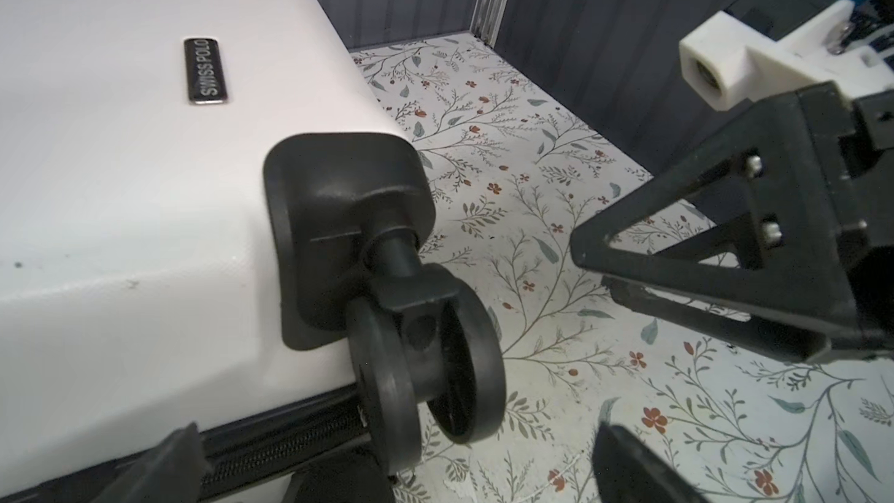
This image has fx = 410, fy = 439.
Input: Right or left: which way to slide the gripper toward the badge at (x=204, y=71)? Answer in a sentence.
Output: Measured against the claw, the badge at (x=204, y=71) lies left.
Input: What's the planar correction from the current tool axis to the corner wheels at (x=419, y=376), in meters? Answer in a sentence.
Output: Aligning the claw with the corner wheels at (x=419, y=376) in gripper coordinates takes 0.009 meters to the right and 0.022 meters down.
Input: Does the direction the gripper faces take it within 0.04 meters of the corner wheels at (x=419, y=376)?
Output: yes
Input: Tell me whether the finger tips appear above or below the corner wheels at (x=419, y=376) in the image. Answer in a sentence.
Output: In the image, the finger tips are below the corner wheels at (x=419, y=376).
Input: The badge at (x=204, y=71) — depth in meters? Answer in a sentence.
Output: Measured from the camera, the badge at (x=204, y=71) is 0.174 meters away.
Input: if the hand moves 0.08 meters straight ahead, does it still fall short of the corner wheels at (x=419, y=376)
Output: no
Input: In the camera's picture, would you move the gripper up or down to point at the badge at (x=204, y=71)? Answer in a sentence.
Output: To point straight at the badge at (x=204, y=71), the robot's hand shifts in its camera picture up.
